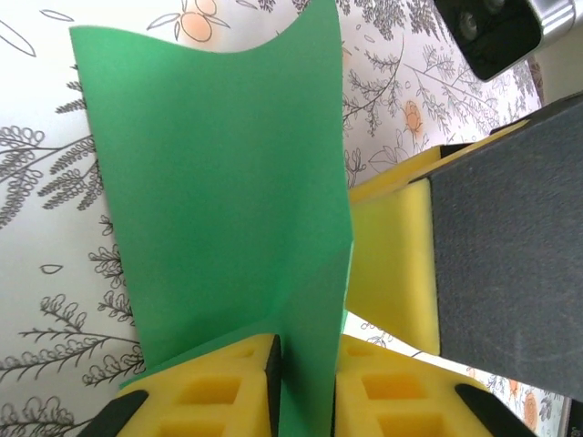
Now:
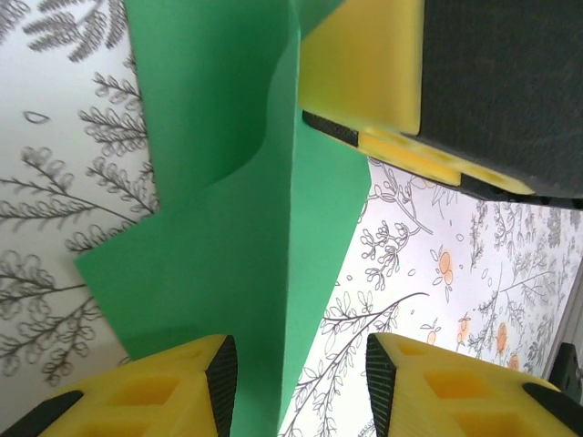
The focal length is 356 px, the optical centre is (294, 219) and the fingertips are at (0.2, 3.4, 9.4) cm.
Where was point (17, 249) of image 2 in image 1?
[39, 395]
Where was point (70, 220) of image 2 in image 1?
[86, 356]
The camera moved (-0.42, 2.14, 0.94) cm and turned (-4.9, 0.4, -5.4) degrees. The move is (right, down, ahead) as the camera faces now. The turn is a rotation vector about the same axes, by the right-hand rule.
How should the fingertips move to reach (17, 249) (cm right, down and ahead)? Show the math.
Match in image 1: (39, 395)
Lens distortion: small
With the camera's turn undone = (39, 395) rotated by (4.9, -0.4, 5.4) degrees = (31, 336)
Shift in y = 336 − 249 = 87 px
Pixels from centre = 336 − 219 = 117 px
Depth = (focal length × move down − pixels from centre × move ahead) ÷ shift = (356 × 2.14 − 117 × 0.94) ÷ 87 = (761.84 − 109.98) ÷ 87 = 651.86 ÷ 87 = 7.5 cm
Right of the camera = (x − centre x) × depth ÷ focal length = (17 − 294) × 7.5 ÷ 356 = -5.8 cm
Down from the camera = (y − centre y) × depth ÷ focal length = (249 − 219) × 7.5 ÷ 356 = 0.6 cm
Offset = (right, down, depth) − fingertips = (-5.8, 0.6, 7.5) − (0.2, 3.4, 9.4) = (-6.0, -2.8, -1.9) cm
Is that point where the fingertips would close? no
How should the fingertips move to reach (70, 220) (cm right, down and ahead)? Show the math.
Match in image 1: (86, 356)
Lens distortion: small
With the camera's turn undone = (86, 356) rotated by (4.9, -0.4, 5.4) degrees = (78, 303)
Shift in y = 303 − 220 = 83 px
Pixels from centre = 303 − 219 = 84 px
Depth = (focal length × move down − pixels from centre × move ahead) ÷ shift = (356 × 2.14 − 84 × 0.94) ÷ 83 = (761.84 − 78.96) ÷ 83 = 682.88 ÷ 83 = 8.2 cm
Right of the camera = (x − centre x) × depth ÷ focal length = (70 − 294) × 8.2 ÷ 356 = -5.2 cm
Down from the camera = (y − centre y) × depth ÷ focal length = (220 − 219) × 8.2 ÷ 356 = 0.0 cm
Offset = (right, down, depth) − fingertips = (-5.2, 0.0, 8.2) − (0.2, 3.4, 9.4) = (-5.4, -3.4, -1.2) cm
Is that point where the fingertips would close? no
